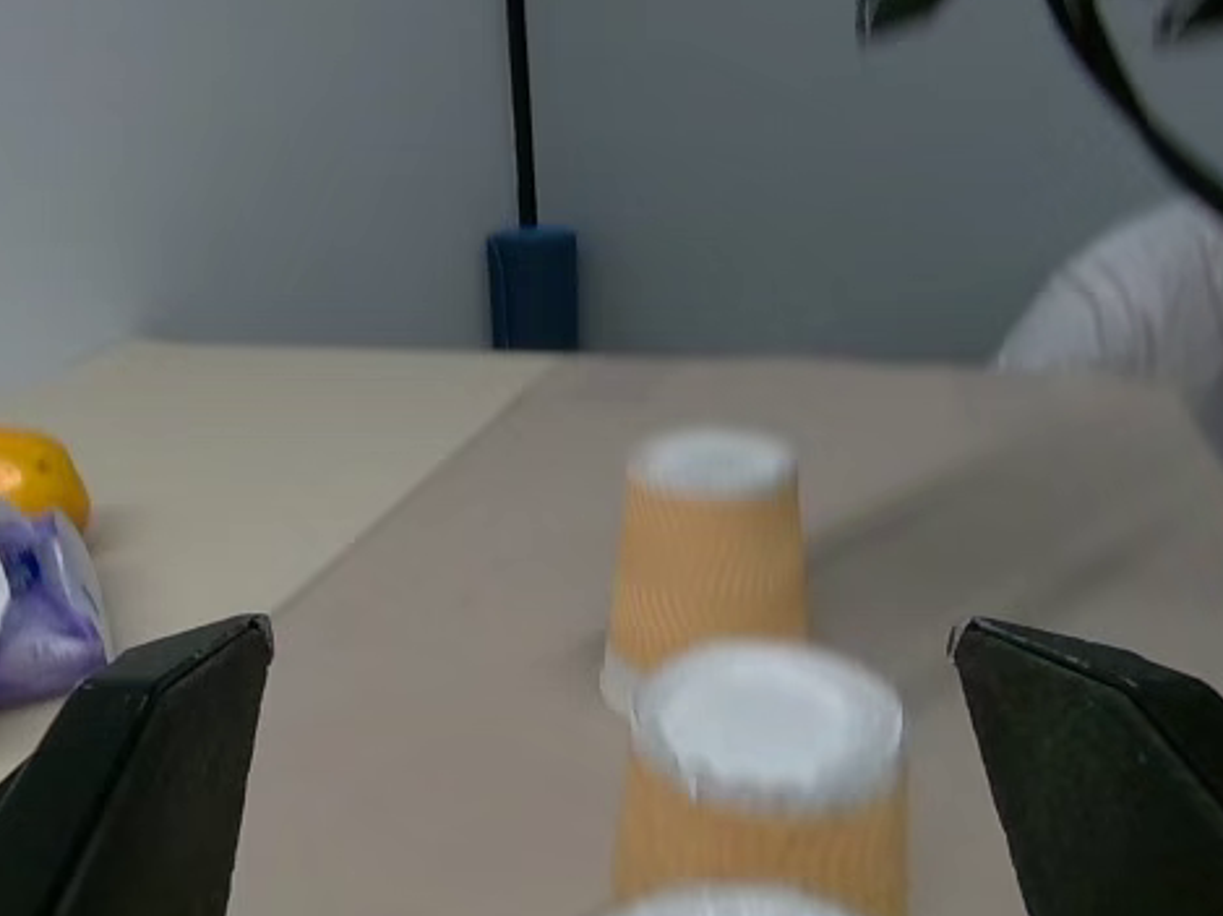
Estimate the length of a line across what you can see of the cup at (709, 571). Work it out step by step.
True span: about 5.9 cm
Endpoints: (616, 571), (804, 571)
Span in the image = 804 - 616 = 188 px
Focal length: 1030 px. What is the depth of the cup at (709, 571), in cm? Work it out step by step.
Distance = focal length * true span / span in the image = 1030 * 5.9 / 188 = 32.3 cm
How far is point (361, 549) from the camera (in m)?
0.476
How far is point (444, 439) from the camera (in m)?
0.613
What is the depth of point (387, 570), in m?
0.454
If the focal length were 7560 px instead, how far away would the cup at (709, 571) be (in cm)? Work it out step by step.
Distance = focal length * true span / span in the image = 7560 * 5.9 / 188 = 237.3 cm
